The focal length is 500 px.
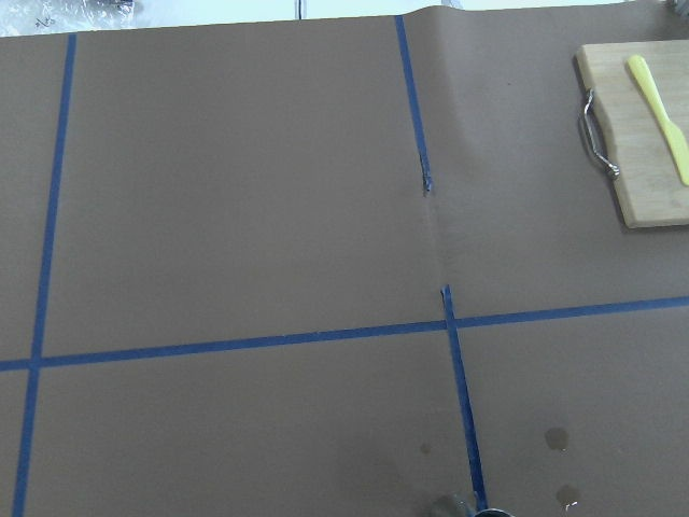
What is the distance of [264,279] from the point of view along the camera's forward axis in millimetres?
512

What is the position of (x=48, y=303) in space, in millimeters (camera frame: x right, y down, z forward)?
(-292, 41, 493)

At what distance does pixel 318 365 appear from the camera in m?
0.485

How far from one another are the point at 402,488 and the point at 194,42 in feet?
1.797

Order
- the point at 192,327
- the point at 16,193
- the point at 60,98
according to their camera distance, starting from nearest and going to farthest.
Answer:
the point at 192,327 < the point at 16,193 < the point at 60,98

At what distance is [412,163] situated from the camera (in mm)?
566

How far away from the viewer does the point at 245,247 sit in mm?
522

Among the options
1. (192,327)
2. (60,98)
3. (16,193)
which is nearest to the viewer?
(192,327)

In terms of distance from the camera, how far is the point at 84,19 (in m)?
0.710

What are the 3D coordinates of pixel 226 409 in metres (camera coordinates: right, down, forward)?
(-0.111, 0.139, 0.468)

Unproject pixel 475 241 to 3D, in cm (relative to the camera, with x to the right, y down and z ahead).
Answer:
(14.0, -2.1, 53.7)

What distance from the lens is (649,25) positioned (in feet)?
2.115

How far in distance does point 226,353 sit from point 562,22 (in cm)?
58.5

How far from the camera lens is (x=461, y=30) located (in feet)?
2.074

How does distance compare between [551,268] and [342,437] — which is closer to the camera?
[342,437]

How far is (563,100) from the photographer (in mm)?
605

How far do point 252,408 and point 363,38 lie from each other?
17.92 inches

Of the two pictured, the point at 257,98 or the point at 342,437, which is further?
the point at 257,98

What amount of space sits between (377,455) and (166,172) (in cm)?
36.5

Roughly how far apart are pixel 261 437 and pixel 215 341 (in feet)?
0.330

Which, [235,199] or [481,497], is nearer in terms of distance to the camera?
[481,497]

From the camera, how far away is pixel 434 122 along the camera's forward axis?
1.921 ft

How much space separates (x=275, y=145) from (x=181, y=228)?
0.139 meters
